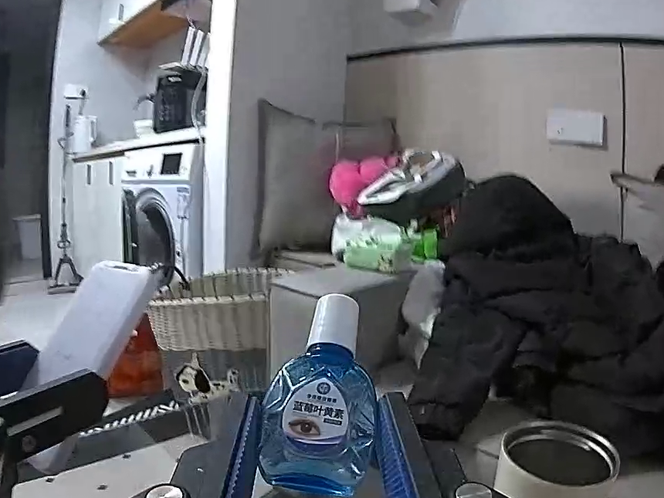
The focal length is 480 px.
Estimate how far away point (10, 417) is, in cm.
11.3
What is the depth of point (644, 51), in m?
0.941
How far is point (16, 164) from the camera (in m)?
2.843
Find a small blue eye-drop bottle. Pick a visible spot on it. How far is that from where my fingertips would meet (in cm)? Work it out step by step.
Where the fingertips would meet: at (320, 423), depth ≈ 12.9 cm
Small blue eye-drop bottle: at (317, 434), depth ≈ 11.0 cm
Forward = object depth − fingertip depth = 11.0 − 12.9 = -1.9 cm
Right of the fingertips ≈ -0.1 cm
Down from the fingertips ≈ -0.3 cm
Distance = √(forward² + right² + down²) = √((-1.9)² + (-0.1)² + (-0.3)²) = 1.9 cm
